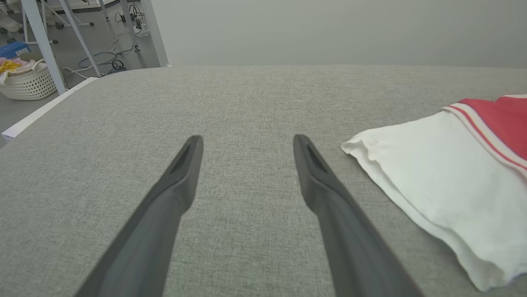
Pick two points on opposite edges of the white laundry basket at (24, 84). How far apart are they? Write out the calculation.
Real span: about 13.1 cm
Edge pixels: (19, 73), (31, 100)
Apparent span = sqrt((31 - 19)^2 + (100 - 73)^2) = 30 px
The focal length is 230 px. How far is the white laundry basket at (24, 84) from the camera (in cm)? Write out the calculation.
Distance = focal length * real span / apparent span = 230 * 13.1 / 30 = 100.4 cm
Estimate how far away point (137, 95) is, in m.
0.31
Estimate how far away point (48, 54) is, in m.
0.87
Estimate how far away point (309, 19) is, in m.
0.52
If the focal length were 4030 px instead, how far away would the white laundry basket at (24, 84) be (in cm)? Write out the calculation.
Distance = focal length * real span / apparent span = 4030 * 13.1 / 30 = 1759.8 cm
